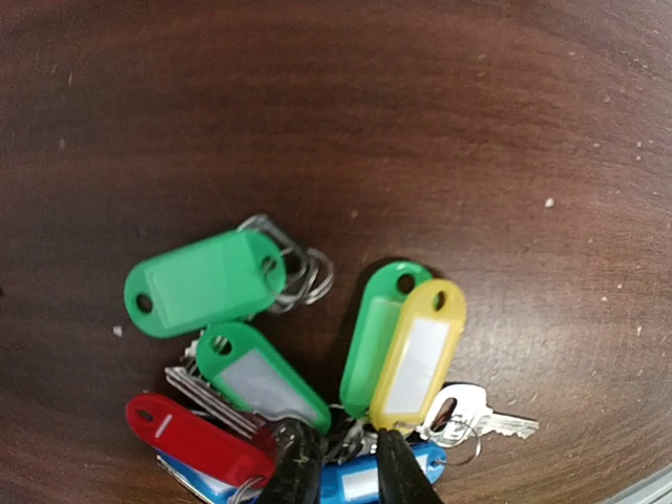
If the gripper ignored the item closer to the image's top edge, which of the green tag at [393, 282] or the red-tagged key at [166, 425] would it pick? the red-tagged key
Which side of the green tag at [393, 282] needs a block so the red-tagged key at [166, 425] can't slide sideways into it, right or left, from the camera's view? left
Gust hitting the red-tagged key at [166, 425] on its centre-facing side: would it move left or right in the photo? left
